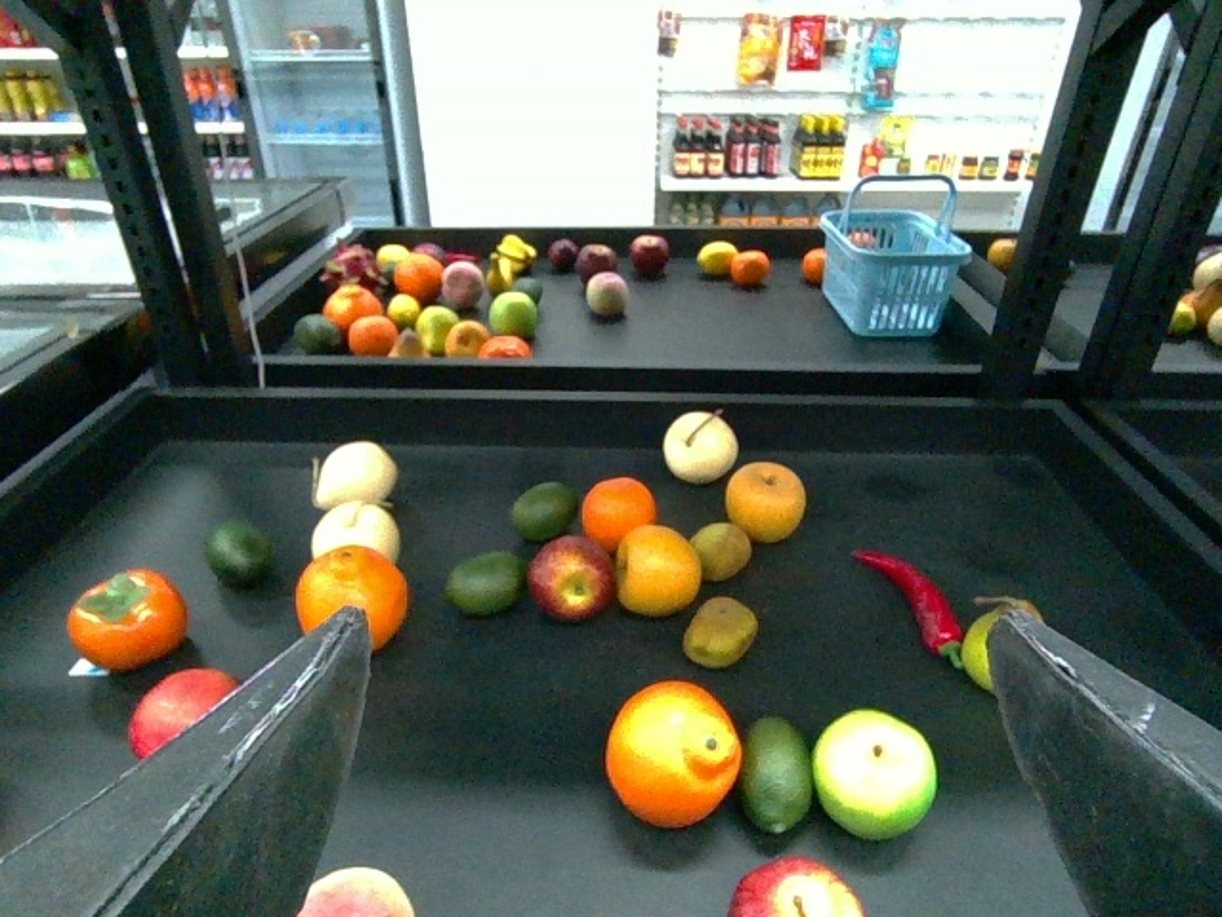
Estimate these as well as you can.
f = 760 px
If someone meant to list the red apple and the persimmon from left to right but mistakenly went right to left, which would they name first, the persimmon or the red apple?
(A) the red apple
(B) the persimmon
(A)
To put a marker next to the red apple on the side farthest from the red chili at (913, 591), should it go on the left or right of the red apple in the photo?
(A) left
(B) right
(A)
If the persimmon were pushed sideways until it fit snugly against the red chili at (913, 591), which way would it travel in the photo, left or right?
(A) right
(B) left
(A)
